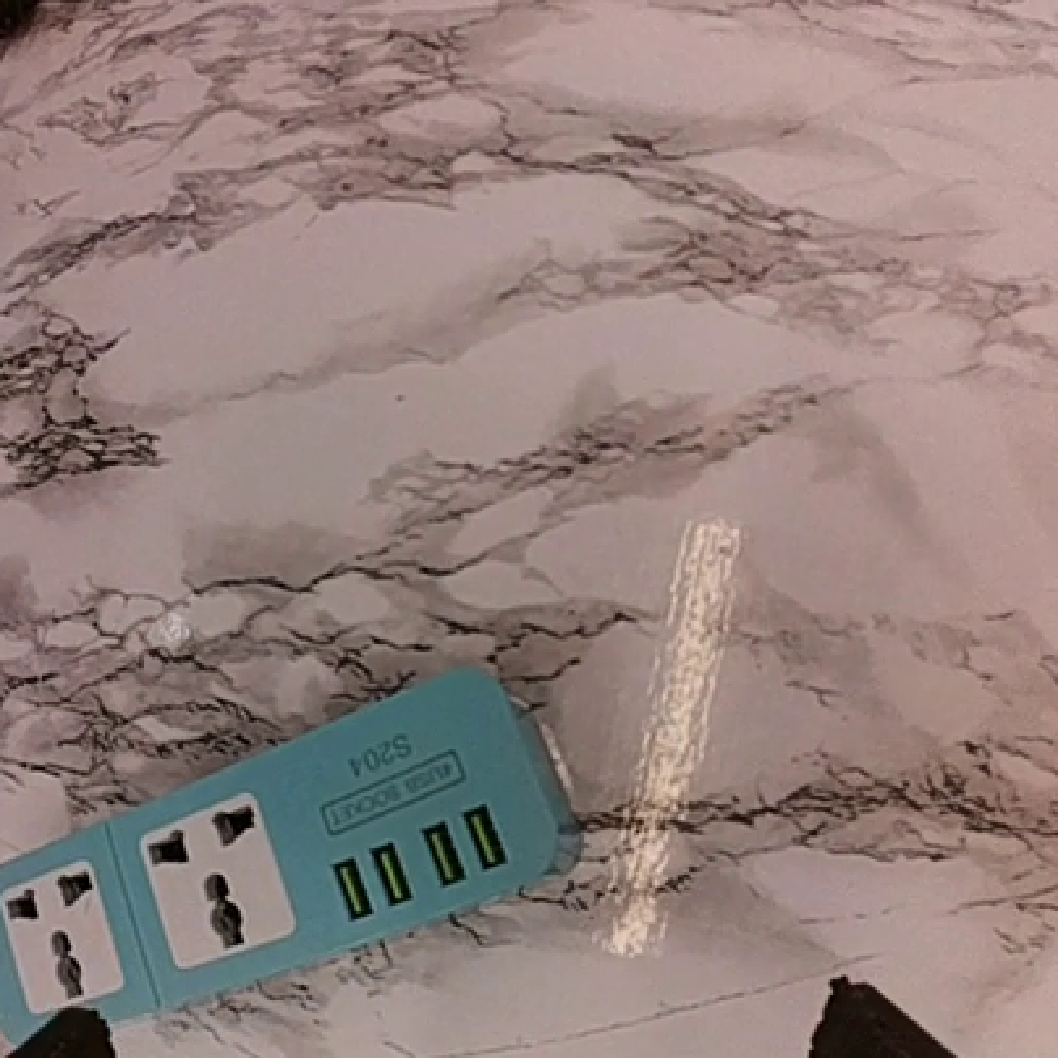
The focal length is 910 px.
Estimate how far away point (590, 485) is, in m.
0.229
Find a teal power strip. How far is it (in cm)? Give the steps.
Position in the image: (412, 810)
Endpoints: (226, 771), (303, 964)
Size in the image = sqrt((303 - 226)^2 + (964 - 771)^2) = 208 px
Physical size: about 4.7 cm
Depth = focal length * physical size / size in the image = 910 * 4.7 / 208 = 20.6 cm
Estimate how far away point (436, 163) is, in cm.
27.3
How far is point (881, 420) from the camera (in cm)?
21.2
